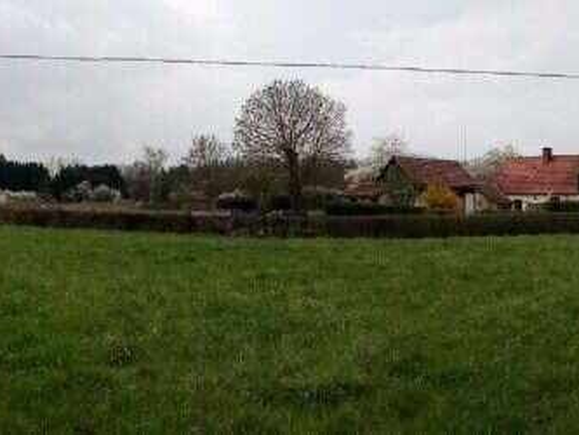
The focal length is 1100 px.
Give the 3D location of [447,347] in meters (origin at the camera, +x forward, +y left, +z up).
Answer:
(9.09, -1.32, -1.07)

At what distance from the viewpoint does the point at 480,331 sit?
32.4 feet

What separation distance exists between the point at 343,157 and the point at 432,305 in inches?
1128

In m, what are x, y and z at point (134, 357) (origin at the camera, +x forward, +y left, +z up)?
(8.49, 1.18, -1.07)

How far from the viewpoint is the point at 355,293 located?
512 inches

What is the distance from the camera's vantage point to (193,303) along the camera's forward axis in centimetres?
1174

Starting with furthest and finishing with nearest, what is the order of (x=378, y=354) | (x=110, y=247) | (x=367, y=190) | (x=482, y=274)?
(x=367, y=190)
(x=110, y=247)
(x=482, y=274)
(x=378, y=354)

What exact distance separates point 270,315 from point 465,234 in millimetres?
21753

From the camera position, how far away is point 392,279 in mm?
14684

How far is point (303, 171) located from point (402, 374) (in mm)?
31579

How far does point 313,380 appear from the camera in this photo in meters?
7.66

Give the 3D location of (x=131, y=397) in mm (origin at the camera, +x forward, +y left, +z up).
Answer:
(7142, 1012, -1156)

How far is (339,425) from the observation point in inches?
264

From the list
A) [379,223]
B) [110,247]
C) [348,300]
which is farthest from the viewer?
[379,223]

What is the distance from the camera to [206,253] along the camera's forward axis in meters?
20.3

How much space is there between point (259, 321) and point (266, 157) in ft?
94.0

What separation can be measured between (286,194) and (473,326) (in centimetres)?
3170

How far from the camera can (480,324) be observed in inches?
405

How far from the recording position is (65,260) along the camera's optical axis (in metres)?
17.8

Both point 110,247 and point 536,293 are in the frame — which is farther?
point 110,247

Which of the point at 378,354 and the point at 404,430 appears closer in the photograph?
the point at 404,430

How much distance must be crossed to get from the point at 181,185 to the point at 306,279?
44067 mm

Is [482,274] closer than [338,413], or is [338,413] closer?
[338,413]
